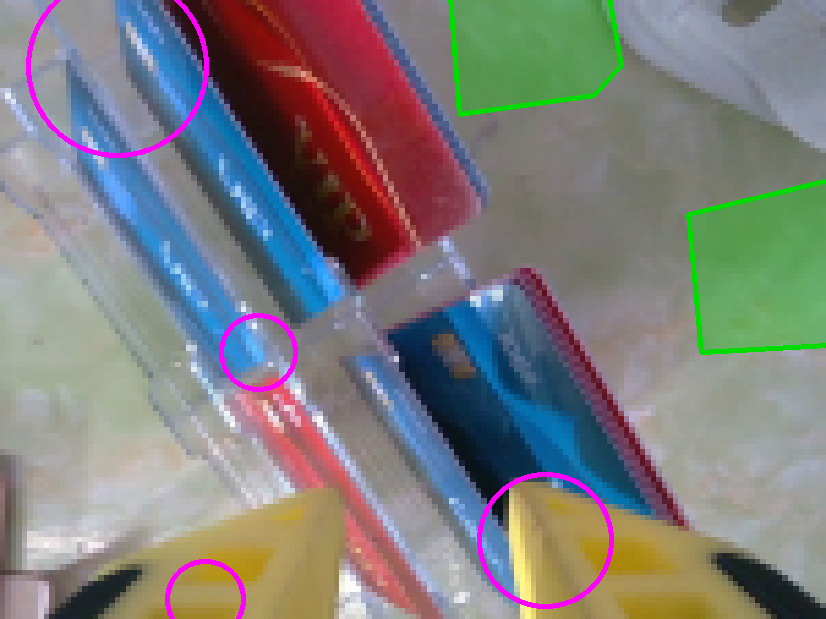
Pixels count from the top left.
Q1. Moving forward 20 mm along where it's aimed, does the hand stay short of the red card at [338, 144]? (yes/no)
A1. Yes.

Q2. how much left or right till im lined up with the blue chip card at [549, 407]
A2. 24 mm to the right.

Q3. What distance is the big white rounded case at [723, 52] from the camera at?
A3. 177 mm.

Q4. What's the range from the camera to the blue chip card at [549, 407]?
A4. 97 mm.

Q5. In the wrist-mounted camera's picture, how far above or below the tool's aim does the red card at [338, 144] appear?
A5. 60 mm up.

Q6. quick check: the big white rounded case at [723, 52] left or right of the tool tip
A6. Right.

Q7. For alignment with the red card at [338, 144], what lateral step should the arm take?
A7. 18 mm to the left.

